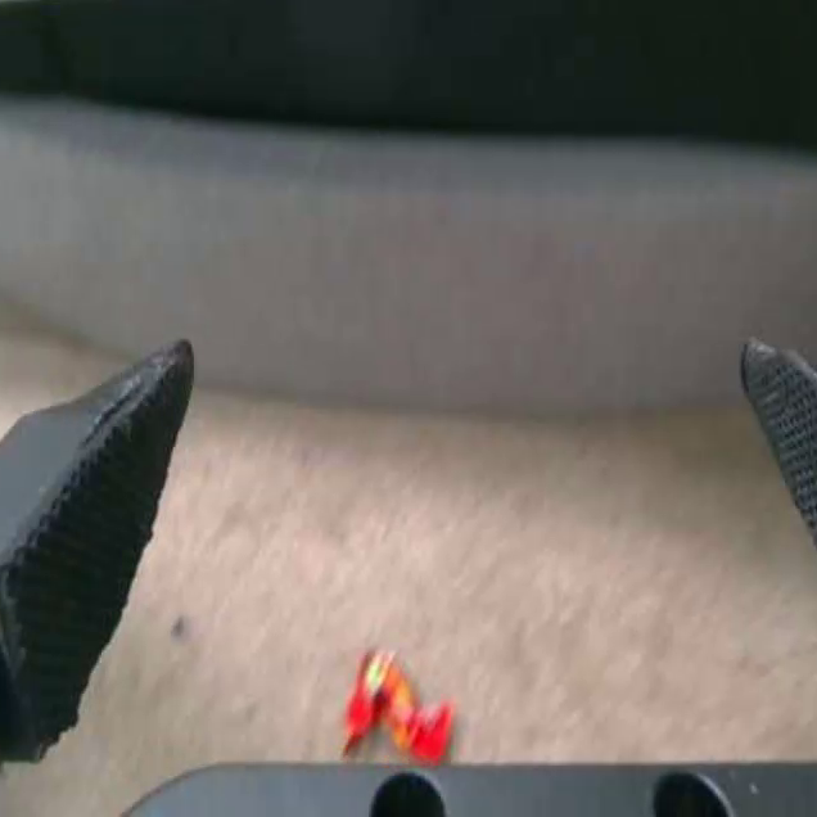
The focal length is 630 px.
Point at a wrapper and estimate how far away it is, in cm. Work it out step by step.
Position in the image: (395, 713)
Endpoints: (348, 700), (454, 714)
Apparent size = √((454 - 348)² + (714 - 700)²) = 107 px
True size ≈ 7.3 cm
Distance = focal length · true size / apparent size = 630 · 7.3 / 107 = 43.0 cm
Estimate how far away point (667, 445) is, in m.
0.54
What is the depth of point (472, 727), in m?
0.42
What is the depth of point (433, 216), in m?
0.42
